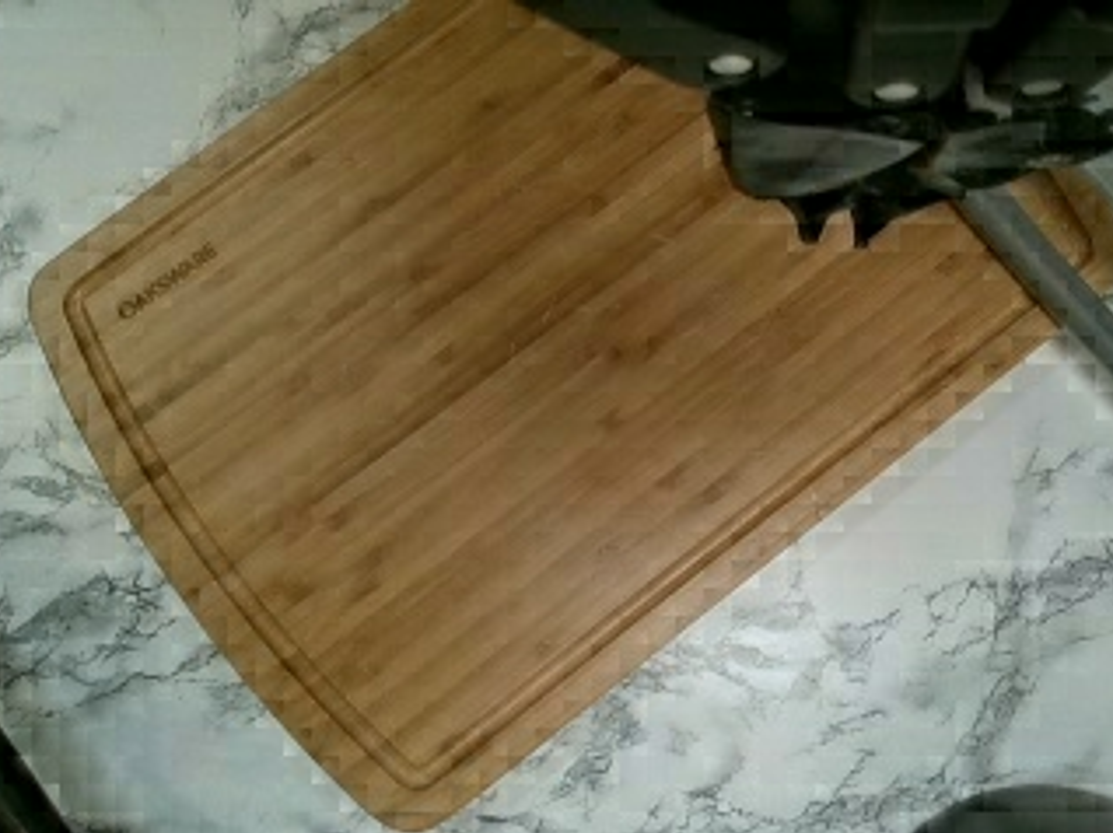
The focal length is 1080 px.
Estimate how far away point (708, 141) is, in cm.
48.0
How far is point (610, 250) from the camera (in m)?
0.473
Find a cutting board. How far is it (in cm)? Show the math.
Pixel: (505, 404)
Opposite edges: (310, 78), (720, 592)
Span in pixels = sqrt((720 - 310)^2 + (592 - 78)^2) = 657 px
Actual span ≈ 29.7 cm
Depth = focal length * actual span / span in pixels = 1080 * 29.7 / 657 = 48.8 cm
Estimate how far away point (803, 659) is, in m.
0.459
